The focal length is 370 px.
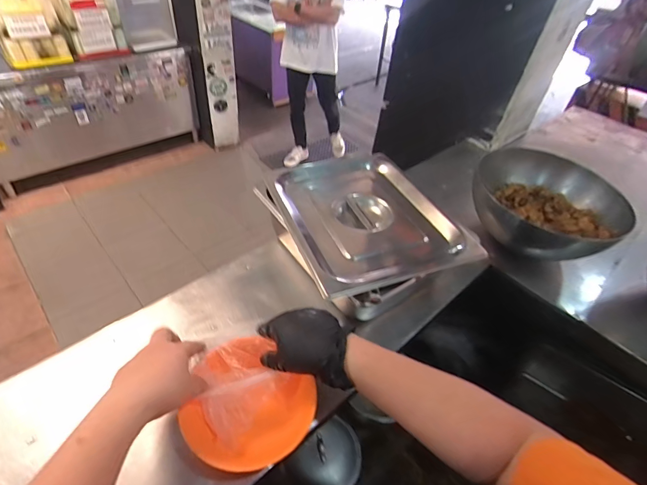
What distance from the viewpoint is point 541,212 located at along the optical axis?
0.77 m

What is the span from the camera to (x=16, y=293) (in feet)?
6.83

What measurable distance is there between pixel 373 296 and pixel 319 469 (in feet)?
2.13

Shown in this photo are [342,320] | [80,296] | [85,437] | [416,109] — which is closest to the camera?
[85,437]

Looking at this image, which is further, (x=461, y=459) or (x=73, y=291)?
(x=73, y=291)

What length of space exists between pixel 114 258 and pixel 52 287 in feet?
1.15

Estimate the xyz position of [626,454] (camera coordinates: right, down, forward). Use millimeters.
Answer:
(814, 571, 985)

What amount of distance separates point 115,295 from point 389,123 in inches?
70.67

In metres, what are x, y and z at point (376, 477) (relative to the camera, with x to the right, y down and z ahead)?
(0.135, 0.594, 0.927)

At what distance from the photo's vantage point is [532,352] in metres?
1.07

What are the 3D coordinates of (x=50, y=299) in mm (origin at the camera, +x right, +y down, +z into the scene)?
(-1543, 321, 2074)

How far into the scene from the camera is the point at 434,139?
1.22 meters

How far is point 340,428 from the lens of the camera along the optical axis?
0.96m

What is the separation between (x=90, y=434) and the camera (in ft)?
1.00

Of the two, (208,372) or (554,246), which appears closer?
(208,372)

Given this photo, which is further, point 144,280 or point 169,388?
point 144,280

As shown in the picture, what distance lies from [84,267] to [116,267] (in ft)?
0.62

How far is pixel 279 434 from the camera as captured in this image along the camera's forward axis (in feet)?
1.41

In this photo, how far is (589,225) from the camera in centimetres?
68.5

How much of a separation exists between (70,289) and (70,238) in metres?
0.44

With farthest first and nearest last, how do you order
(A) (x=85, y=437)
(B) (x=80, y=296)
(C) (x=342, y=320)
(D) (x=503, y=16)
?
(B) (x=80, y=296) > (D) (x=503, y=16) > (C) (x=342, y=320) > (A) (x=85, y=437)

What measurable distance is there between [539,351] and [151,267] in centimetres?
205.8

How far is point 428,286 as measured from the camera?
2.080ft
